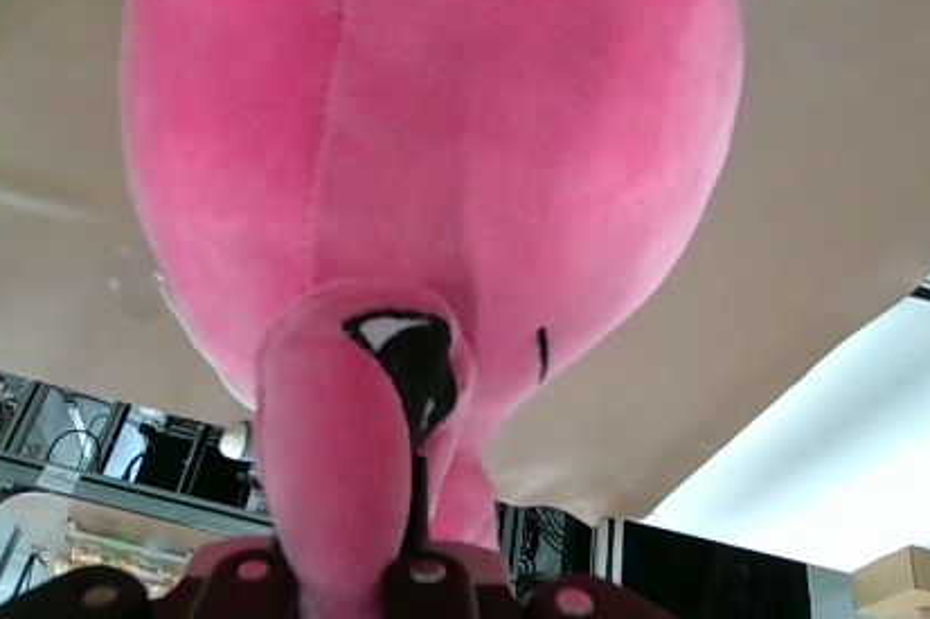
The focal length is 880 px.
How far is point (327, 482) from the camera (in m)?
0.122
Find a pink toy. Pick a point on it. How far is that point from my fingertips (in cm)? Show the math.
Where the fingertips would meet: pixel (361, 544), depth ≈ 16.4 cm
Pink toy: pixel (433, 30), depth ≈ 15.6 cm
Forward = object depth - fingertip depth = 15.6 - 16.4 = -0.8 cm
Right of the fingertips ≈ 1.3 cm
Down from the fingertips ≈ -9.5 cm
Total distance = √(forward² + right² + down²) = √((-0.8)² + 1.3² + (-9.5)²) = 9.6 cm
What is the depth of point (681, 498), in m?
1.317
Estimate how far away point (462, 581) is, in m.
0.116
